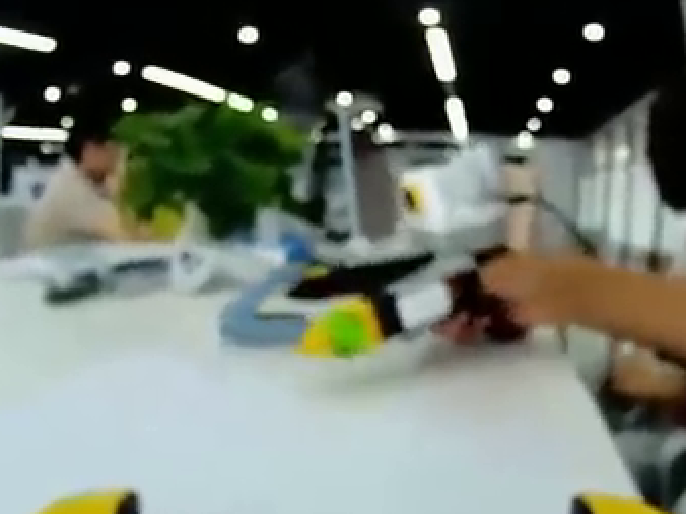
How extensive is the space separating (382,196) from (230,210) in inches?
15.45

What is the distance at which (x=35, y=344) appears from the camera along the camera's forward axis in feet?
1.00

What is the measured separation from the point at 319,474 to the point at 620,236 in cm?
547.9

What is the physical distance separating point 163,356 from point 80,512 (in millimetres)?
232

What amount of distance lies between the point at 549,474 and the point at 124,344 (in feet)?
1.05

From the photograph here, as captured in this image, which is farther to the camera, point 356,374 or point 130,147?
point 130,147

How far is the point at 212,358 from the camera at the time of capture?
30.0 centimetres

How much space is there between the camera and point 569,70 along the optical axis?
4138 mm

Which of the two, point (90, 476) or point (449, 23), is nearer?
point (90, 476)

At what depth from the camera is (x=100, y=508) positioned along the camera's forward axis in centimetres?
8.2

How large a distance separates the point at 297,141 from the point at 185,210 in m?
0.20

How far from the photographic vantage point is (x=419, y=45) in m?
4.30

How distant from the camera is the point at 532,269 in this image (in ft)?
1.00

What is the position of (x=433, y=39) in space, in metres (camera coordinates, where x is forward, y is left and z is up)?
(4.009, -0.887, 2.263)

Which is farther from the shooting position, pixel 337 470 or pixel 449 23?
pixel 449 23

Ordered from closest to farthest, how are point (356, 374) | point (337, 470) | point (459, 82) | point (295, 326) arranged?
point (337, 470), point (356, 374), point (295, 326), point (459, 82)

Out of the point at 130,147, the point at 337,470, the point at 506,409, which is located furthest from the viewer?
the point at 130,147

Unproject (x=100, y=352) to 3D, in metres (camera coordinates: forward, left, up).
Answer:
(0.300, 0.194, -0.070)

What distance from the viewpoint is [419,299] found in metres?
0.27

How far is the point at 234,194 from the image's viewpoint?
56.4cm

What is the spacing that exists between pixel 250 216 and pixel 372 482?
478 mm

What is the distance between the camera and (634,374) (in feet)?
2.08

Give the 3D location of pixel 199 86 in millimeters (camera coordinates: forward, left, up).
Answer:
(5320, 1935, 2324)
